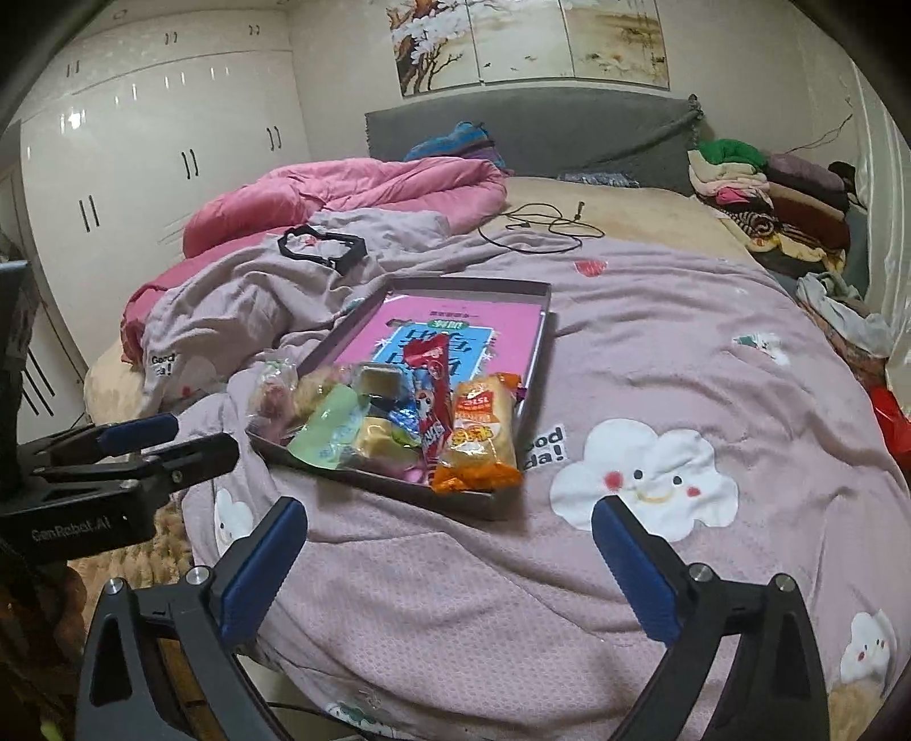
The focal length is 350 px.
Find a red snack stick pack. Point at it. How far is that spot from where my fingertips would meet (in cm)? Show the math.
Where the fingertips would meet: pixel (454, 495), depth: about 12.9 cm
Red snack stick pack: pixel (428, 356), depth: about 23.5 cm
Forward = object depth - fingertip depth = 23.5 - 12.9 = 10.6 cm
Right of the fingertips: about -1.7 cm
Down from the fingertips: about -6.5 cm
Total distance = sqrt(forward^2 + right^2 + down^2) = sqrt(10.6^2 + (-1.7)^2 + (-6.5)^2) = 12.5 cm
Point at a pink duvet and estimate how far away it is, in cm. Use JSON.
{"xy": [466, 191], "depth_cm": 89.4}
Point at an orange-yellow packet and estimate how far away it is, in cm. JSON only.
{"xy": [479, 454], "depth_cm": 20.1}
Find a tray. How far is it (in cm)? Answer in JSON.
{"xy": [513, 307], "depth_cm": 41.6}
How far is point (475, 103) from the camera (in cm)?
158.8
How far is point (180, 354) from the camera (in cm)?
34.8
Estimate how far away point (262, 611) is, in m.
0.068
